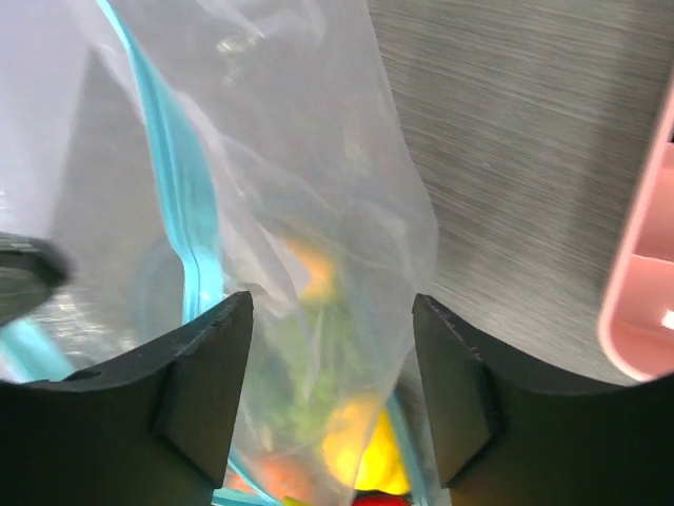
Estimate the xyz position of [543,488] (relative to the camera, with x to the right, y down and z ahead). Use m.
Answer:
(0.031, 0.036, 0.062)

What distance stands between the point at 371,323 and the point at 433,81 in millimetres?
206

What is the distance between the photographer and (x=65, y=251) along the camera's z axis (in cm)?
58.3

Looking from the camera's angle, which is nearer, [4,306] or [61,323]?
[4,306]

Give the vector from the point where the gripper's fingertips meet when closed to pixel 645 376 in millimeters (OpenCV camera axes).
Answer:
(164, 47, 65)

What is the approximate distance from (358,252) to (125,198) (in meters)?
0.333

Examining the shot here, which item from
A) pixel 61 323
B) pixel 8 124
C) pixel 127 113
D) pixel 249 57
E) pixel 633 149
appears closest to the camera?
pixel 633 149

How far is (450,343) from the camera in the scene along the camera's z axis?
0.333 ft

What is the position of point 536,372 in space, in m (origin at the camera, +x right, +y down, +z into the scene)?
(0.038, 0.023, 0.078)

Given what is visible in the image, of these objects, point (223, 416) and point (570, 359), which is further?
point (570, 359)

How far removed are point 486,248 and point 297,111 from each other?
8.25 inches

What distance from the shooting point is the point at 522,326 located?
12.53 inches

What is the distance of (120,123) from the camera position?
1.676 ft

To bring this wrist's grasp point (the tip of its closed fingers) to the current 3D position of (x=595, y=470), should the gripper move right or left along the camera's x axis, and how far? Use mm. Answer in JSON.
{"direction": "right", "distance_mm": 35}

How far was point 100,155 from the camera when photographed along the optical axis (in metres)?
0.532

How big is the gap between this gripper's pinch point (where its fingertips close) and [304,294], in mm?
207

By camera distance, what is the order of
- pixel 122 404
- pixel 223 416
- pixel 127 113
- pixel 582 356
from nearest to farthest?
pixel 122 404, pixel 223 416, pixel 582 356, pixel 127 113

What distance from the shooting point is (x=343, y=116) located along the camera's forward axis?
14.47 inches

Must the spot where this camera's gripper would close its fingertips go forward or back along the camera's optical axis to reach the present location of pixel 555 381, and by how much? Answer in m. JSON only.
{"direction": "back", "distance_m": 0.079}

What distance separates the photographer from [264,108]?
401mm

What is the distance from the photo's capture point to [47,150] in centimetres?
58.1

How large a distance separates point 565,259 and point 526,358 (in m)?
0.251

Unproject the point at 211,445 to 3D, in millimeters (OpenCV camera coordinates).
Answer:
(-32, 49, 104)

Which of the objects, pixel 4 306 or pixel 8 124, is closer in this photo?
pixel 4 306

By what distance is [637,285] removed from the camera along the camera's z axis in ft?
0.925

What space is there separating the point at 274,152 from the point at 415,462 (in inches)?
11.78

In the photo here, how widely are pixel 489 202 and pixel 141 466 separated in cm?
30.4
